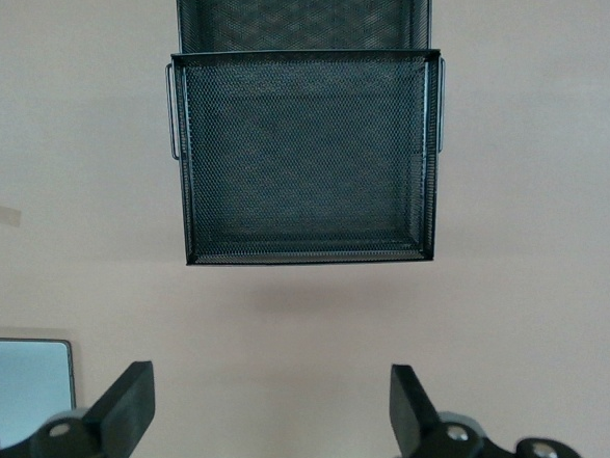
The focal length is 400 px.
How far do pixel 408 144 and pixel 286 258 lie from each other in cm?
21.4

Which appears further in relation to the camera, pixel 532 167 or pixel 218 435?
pixel 218 435

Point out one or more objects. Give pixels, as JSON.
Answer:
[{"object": "mesh tray", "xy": [305, 156]}]

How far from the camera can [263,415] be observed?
59.3cm

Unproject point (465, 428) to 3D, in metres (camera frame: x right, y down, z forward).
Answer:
(0.042, 0.052, 0.105)

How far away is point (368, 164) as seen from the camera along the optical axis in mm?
528

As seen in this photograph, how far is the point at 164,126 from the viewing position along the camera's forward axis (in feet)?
1.712

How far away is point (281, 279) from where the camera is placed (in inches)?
21.99

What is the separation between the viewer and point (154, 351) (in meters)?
0.574

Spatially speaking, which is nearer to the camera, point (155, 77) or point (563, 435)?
point (155, 77)

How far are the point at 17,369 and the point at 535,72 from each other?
0.823 m

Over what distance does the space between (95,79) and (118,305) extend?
306mm

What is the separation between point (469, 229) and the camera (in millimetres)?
550

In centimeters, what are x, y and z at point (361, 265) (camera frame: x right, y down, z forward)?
(7.7, 5.0, 55.6)

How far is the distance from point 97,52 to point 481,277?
23.35 inches

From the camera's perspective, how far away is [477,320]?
57.2cm

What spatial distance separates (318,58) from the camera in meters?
0.379
